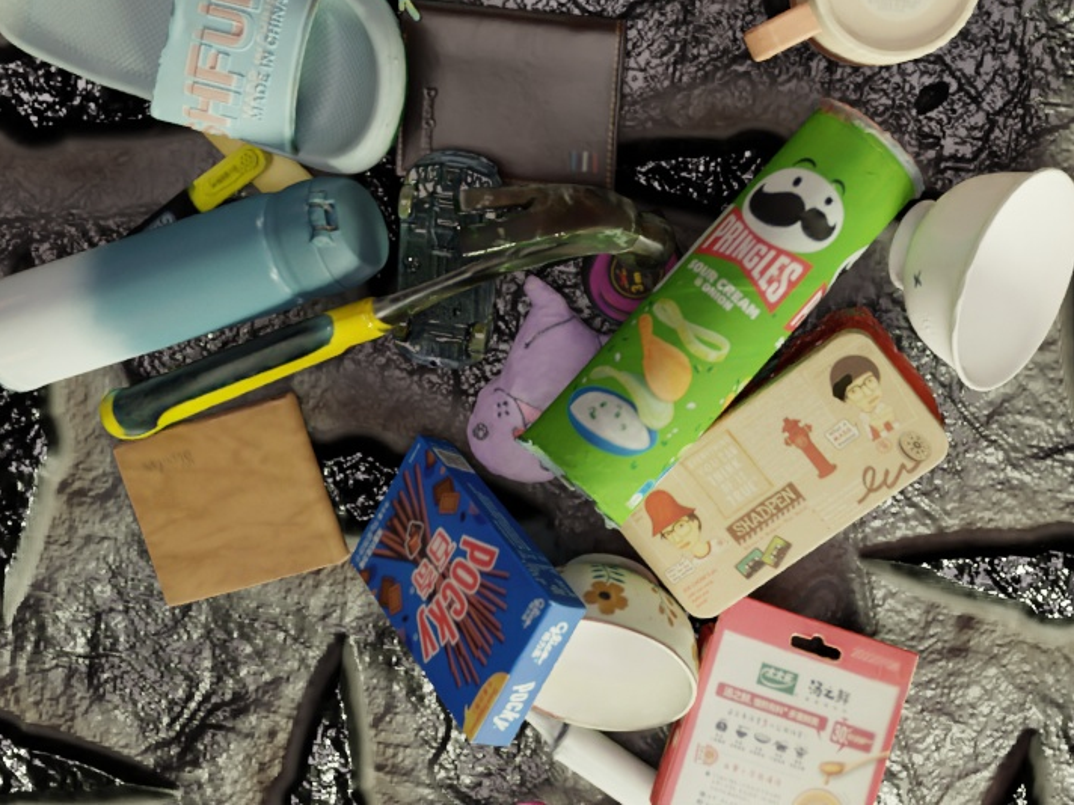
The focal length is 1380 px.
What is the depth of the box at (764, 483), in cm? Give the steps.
Edges: (653, 572), (911, 366)
Real size across the line of sight ≈ 17.7 cm
Size in pixels = sqrt((911 - 653)^2 + (572 - 366)^2) = 330 px
Depth = focal length * real size / size in pixels = 1380 * 17.7 / 330 = 74.0 cm
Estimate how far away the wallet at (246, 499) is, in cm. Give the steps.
Edges: (141, 531), (322, 475)
Real size across the line of sight ≈ 10.8 cm
Size in pixels = sqrt((322 - 141)^2 + (531 - 475)^2) = 189 px
Depth = focal length * real size / size in pixels = 1380 * 10.8 / 189 = 78.9 cm
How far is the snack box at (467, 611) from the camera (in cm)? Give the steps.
Edges: (418, 438), (505, 745)
Real size across the line of sight ≈ 16.7 cm
Size in pixels = sqrt((505 - 418)^2 + (745 - 438)^2) = 319 px
Depth = focal length * real size / size in pixels = 1380 * 16.7 / 319 = 72.2 cm
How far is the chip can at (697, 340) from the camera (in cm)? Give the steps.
Edges: (885, 131), (569, 484)
Real size across the line of sight ≈ 24.0 cm
Size in pixels = sqrt((885 - 569)^2 + (484 - 131)^2) = 474 px
Depth = focal length * real size / size in pixels = 1380 * 24.0 / 474 = 69.9 cm
